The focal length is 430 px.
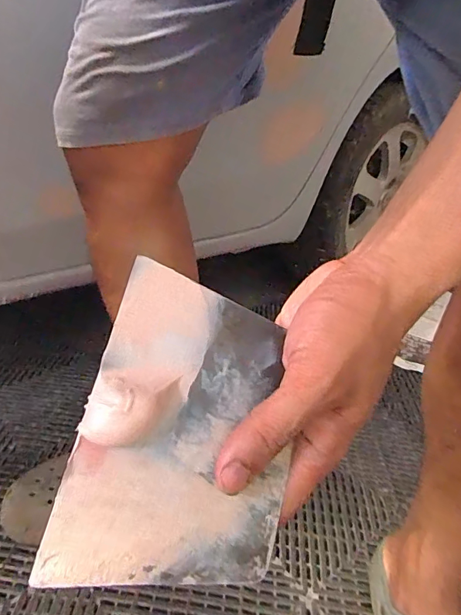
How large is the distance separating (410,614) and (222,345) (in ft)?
1.322

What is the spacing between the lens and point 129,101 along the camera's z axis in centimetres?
36.8

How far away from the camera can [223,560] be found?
19.4cm

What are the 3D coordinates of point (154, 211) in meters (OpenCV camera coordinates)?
(-0.077, -0.097, 0.442)

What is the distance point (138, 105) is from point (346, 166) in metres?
0.738

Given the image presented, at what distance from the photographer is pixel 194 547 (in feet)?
0.632

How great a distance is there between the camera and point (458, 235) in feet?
0.684

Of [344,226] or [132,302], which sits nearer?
[132,302]

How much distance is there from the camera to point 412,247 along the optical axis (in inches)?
8.42

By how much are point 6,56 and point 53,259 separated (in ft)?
0.808

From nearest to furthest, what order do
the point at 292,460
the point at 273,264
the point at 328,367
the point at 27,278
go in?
the point at 328,367
the point at 292,460
the point at 27,278
the point at 273,264

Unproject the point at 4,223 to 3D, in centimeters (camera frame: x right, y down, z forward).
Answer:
(-29.0, -10.8, 55.4)

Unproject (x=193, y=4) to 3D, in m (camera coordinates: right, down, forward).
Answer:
(-0.031, -0.252, 0.361)

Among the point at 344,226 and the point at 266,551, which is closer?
the point at 266,551

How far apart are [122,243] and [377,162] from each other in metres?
0.900

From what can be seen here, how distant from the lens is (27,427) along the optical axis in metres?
0.706

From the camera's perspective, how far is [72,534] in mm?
184

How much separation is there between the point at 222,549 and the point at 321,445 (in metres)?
0.064

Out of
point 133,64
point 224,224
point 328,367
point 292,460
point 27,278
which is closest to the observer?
point 328,367

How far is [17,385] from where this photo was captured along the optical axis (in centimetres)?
80.1

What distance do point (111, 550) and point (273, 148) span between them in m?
0.761

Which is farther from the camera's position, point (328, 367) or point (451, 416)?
point (451, 416)

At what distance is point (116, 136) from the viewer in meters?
0.381
